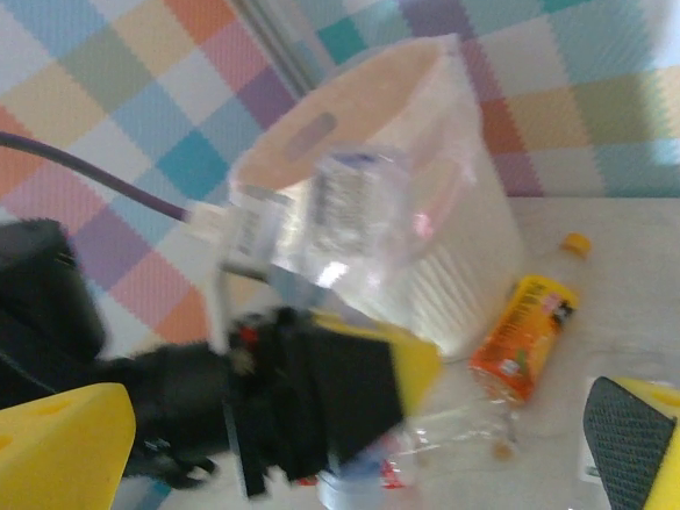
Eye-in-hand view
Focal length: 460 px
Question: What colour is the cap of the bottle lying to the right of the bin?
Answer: Orange-yellow.

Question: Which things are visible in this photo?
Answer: A lined bin, plastic bottles, a black and yellow robotic gripper, a cable and a light-coloured surface are visible.

Question: Lateral shift needed to align the end effector with the cream bin seen at 473,267 in millimetres? A rough figure will do.
Answer: Right by 121 mm

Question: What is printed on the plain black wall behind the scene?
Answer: The wall is multicoloured and checked, not black.

Question: Does the end effector need a leftward or rightward shift to align with the orange-labelled bottle seen at 525,329?
Answer: Right

